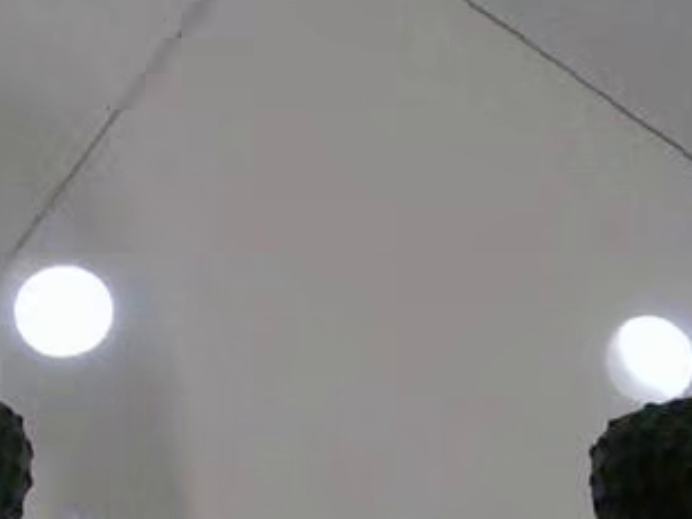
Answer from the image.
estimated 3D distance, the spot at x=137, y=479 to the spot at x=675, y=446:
56 cm.
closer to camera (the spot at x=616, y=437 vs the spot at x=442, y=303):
The spot at x=616, y=437.
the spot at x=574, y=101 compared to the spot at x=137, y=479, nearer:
The spot at x=137, y=479.
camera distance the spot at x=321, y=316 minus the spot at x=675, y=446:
55 cm.
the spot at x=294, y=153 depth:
66 cm.
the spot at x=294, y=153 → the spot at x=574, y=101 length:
21 cm.
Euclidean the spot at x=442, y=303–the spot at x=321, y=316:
9 cm.
